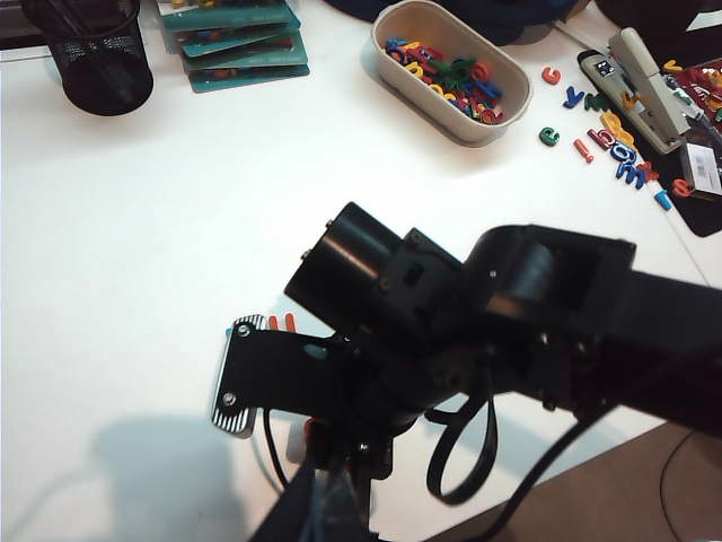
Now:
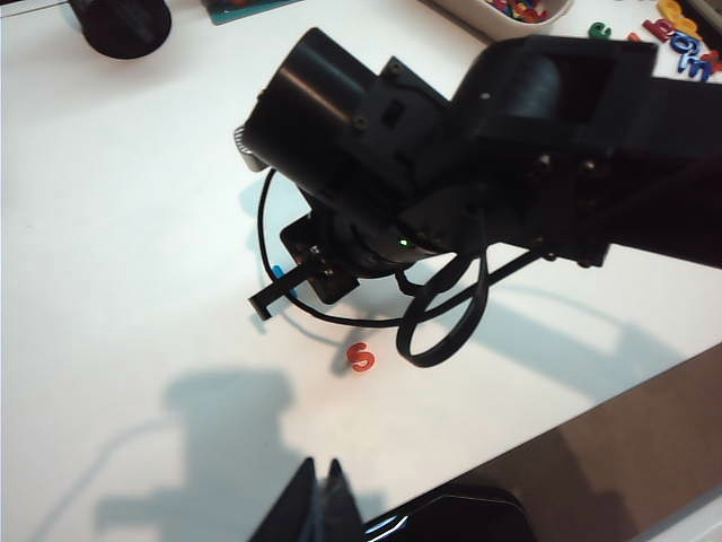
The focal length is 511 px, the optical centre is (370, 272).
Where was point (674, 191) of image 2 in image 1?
moved
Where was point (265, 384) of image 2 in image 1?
[208, 451]
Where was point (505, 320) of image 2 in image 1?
hidden
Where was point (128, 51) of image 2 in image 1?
[105, 108]
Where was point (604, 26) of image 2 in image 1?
[553, 131]
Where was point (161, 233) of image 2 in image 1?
[118, 288]
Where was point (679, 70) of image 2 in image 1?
[617, 176]
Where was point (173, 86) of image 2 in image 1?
[147, 146]
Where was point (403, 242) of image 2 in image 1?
moved
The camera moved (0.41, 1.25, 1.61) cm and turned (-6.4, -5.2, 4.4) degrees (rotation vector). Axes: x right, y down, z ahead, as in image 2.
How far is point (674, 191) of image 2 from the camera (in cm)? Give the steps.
Same point in image 1: it moved, so can't triangulate
Depth ≈ 14.1 cm
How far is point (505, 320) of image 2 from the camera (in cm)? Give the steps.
Same point in image 1: hidden, so can't triangulate
Depth ≈ 44.7 cm
